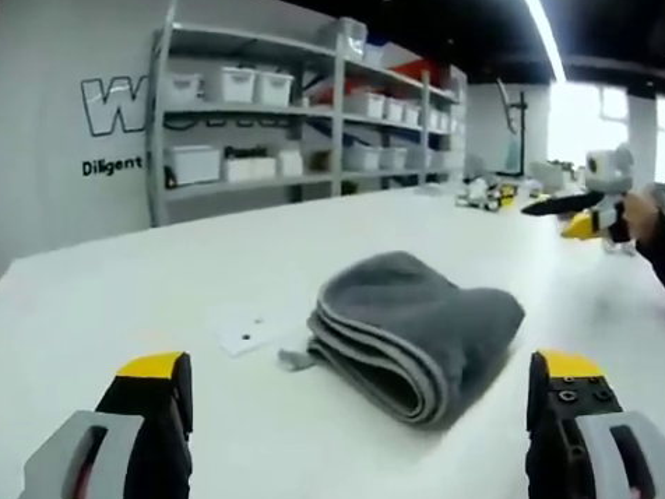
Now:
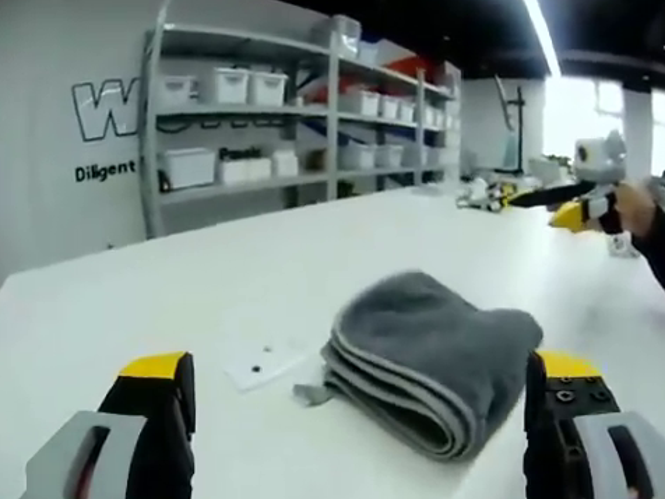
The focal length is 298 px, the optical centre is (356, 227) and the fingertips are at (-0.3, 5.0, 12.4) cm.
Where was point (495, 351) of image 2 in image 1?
[471, 322]
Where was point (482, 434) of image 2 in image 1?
[455, 399]
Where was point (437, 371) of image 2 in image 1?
[412, 333]
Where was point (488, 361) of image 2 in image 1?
[463, 328]
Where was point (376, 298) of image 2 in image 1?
[361, 273]
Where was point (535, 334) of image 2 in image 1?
[515, 312]
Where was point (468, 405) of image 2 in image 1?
[438, 365]
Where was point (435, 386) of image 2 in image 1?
[408, 347]
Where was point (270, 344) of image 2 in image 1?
[261, 317]
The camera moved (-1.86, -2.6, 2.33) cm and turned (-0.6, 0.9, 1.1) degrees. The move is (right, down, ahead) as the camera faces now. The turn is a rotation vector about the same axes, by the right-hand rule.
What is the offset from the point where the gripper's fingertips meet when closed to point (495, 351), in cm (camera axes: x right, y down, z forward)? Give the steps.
Same point in image 1: (471, 322)
Lens distortion: too large to triangulate
Estimated depth: about 20.3 cm
Right of the camera: about 11.0 cm
Down from the camera: about 9.9 cm
Offset = (right, down, depth) - fingertips = (11.0, 9.9, 20.3) - (-0.3, 5.0, 12.4) = (11.3, 4.9, 7.9) cm
Between the fingers? no
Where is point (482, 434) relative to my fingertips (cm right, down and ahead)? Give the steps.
Same point in image 1: (455, 399)
Lens distortion: too large to triangulate
Estimated depth: about 16.0 cm
Right of the camera: about 9.0 cm
Down from the camera: about 14.8 cm
Offset = (right, down, depth) - fingertips = (9.0, 14.8, 16.0) - (-0.3, 5.0, 12.4) = (9.3, 9.8, 3.6) cm
Between the fingers? no
